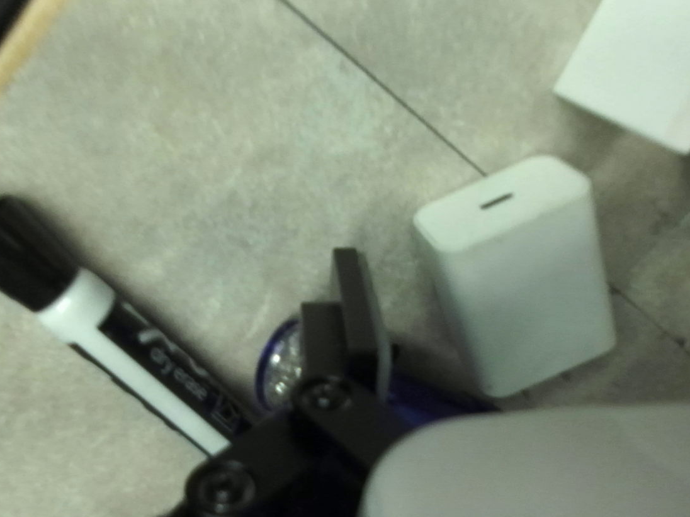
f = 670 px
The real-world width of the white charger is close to 4.0 cm.
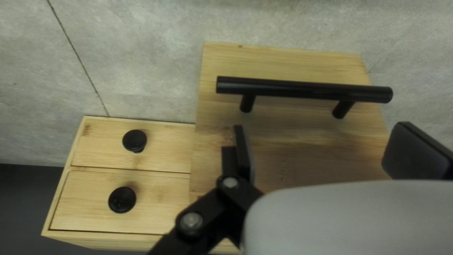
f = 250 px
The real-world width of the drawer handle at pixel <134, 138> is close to 3.2 cm.
